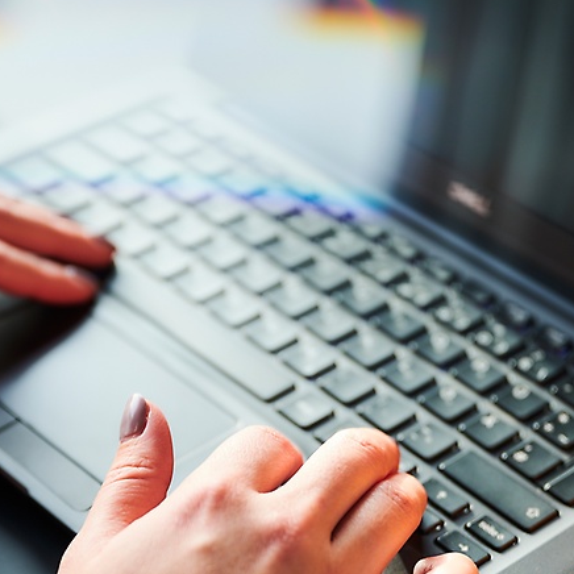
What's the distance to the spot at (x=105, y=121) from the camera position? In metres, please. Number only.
0.675
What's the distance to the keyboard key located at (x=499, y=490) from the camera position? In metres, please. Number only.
0.513
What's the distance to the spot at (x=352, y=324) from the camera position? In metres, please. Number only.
0.577
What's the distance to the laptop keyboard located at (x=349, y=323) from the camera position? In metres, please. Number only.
0.577
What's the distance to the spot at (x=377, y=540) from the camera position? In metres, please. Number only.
0.473
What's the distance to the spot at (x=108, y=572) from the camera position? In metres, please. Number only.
0.464
